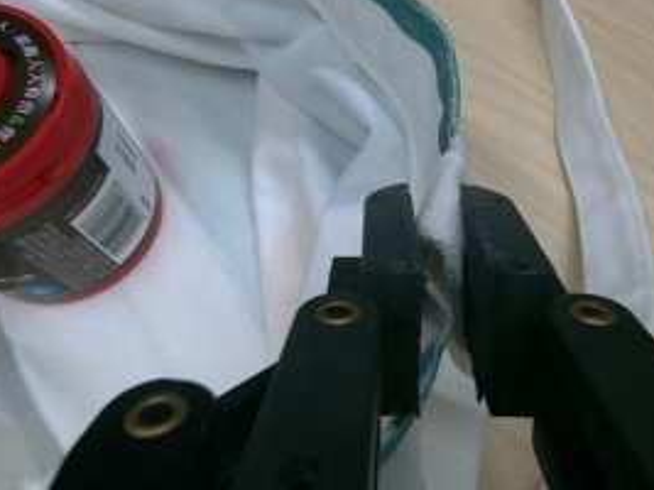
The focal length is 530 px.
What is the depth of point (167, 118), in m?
0.212
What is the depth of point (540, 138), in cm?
22.1
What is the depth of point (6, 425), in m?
0.154
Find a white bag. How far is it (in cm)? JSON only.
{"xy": [265, 57], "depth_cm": 19.3}
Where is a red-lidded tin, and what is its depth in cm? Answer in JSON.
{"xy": [13, 192], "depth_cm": 12.5}
